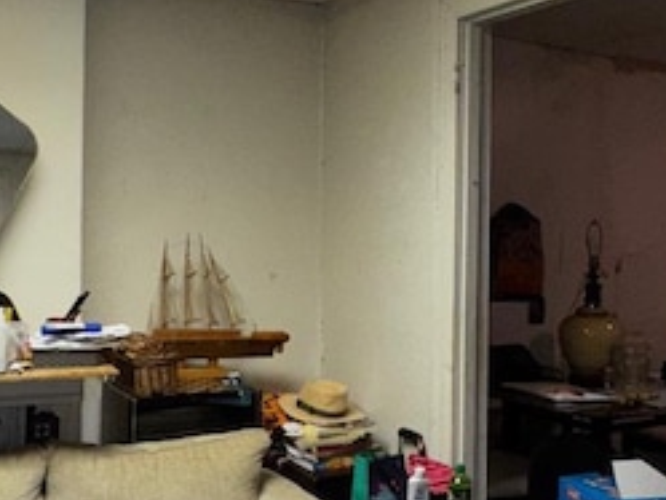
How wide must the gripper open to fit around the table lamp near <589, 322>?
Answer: 0.8 feet.
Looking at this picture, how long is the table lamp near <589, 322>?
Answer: 2.2 feet.
